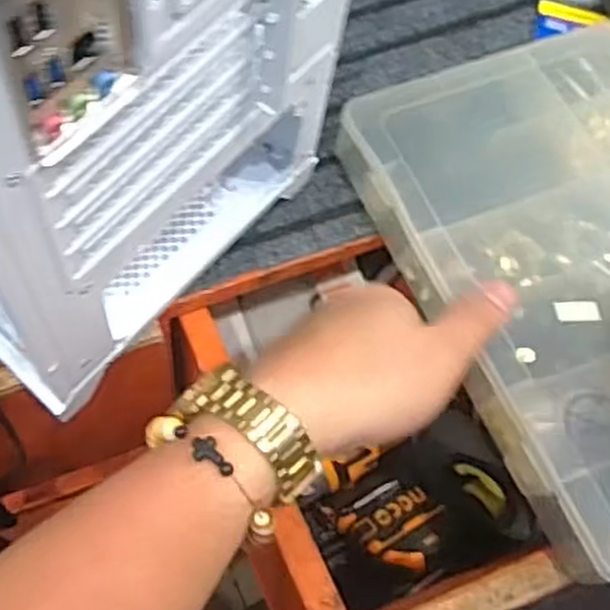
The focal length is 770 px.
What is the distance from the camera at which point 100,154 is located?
25.1 cm

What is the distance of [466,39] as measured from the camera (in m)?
0.555

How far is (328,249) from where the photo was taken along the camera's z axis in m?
0.473

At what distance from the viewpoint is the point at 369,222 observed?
479 mm

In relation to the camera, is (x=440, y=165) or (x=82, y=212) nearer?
(x=82, y=212)

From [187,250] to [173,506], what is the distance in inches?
6.31

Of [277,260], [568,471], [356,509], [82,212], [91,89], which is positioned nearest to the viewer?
[91,89]

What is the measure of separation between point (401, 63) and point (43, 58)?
0.378m

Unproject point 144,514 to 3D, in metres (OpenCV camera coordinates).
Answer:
(-0.067, 0.085, 0.313)

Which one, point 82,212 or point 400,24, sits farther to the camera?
point 400,24

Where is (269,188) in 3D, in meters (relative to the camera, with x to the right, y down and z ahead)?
(-0.023, -0.069, 0.451)

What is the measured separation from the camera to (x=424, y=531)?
54.7cm

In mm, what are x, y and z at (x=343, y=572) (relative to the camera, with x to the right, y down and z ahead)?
(22, 188, 580)

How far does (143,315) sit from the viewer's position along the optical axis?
1.335 feet

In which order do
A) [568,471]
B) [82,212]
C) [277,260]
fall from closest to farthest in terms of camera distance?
[82,212] → [568,471] → [277,260]

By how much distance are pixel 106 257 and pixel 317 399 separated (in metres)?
0.110

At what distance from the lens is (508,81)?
19.57 inches

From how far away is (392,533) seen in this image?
1.786 feet

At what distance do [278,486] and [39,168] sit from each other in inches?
6.86

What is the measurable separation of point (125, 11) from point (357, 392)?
0.657 feet

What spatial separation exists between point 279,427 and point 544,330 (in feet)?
0.635

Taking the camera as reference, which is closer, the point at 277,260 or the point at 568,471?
the point at 568,471

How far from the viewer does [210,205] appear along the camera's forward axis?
441mm
